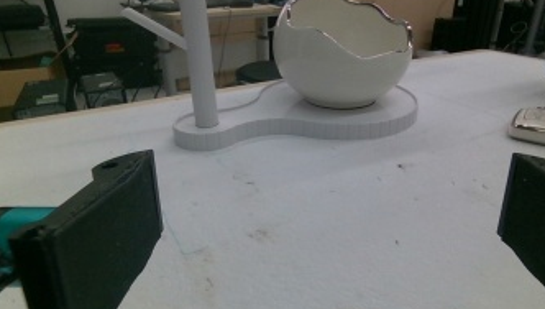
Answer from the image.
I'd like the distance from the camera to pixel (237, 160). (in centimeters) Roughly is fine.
Approx. 29 centimeters.
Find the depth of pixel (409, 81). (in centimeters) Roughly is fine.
Approx. 48 centimeters.
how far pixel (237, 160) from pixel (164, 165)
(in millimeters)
Approx. 55 millimeters.
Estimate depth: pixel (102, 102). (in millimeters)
Approx. 1541 millimeters.
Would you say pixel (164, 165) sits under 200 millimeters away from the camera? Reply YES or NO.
NO.
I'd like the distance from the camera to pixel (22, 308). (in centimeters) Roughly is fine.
Approx. 16 centimeters.
